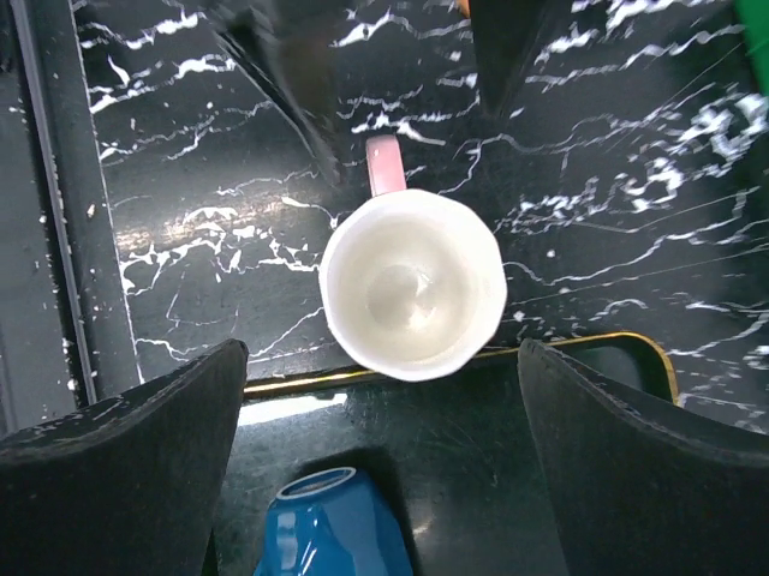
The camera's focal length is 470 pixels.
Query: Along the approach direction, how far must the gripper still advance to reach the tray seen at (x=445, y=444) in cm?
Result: 4
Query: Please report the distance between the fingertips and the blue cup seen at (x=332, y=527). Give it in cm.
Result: 13
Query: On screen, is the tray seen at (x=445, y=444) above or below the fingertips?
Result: Below.
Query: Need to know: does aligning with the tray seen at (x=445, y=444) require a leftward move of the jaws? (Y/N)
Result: N.
